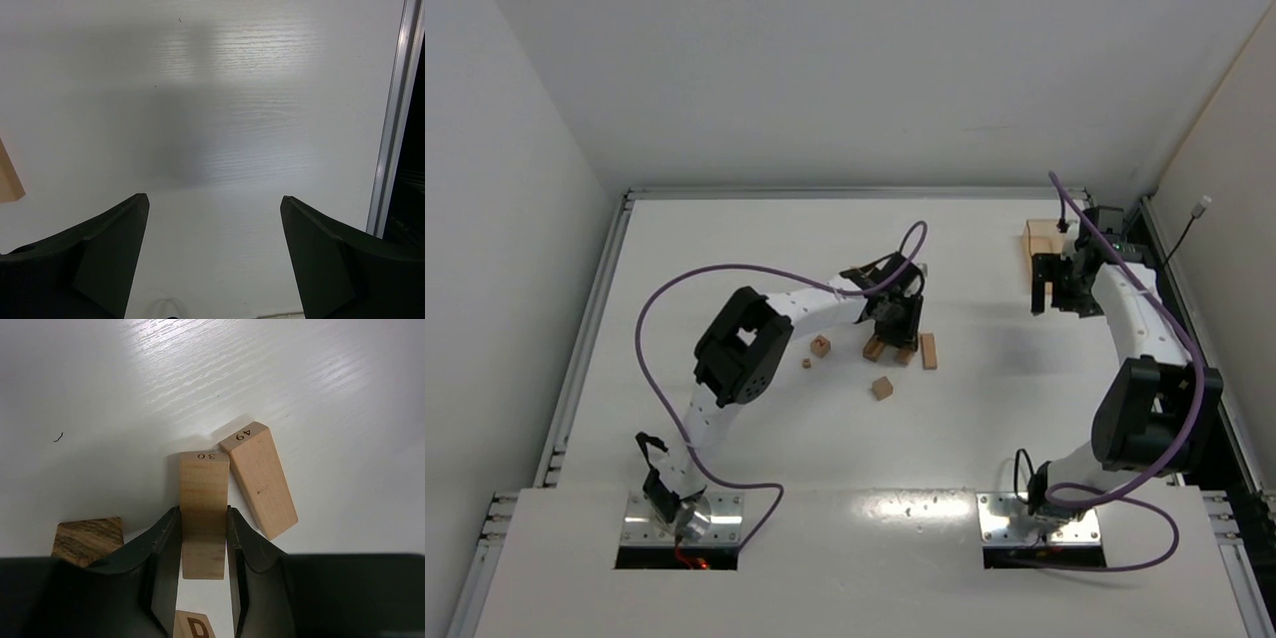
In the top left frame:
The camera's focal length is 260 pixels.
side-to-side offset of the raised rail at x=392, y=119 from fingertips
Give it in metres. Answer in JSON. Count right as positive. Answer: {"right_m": 0.190}
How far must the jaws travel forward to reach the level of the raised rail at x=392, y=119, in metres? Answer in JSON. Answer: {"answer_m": 0.132}
